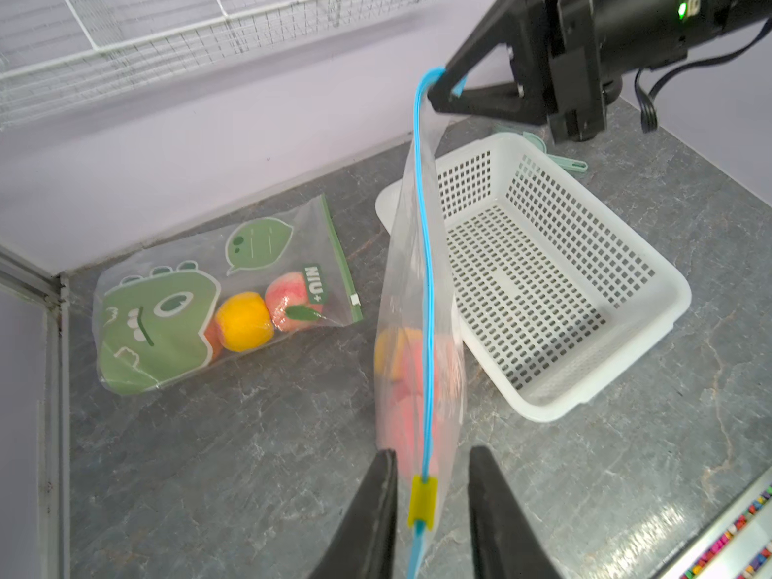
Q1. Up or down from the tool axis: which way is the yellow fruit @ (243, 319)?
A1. down

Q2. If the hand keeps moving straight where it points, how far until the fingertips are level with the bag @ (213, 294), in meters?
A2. 0.317

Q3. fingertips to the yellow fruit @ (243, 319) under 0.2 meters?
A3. No

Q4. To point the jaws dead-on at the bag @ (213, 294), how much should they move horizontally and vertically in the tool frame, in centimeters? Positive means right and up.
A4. (-27.9, -12.5)

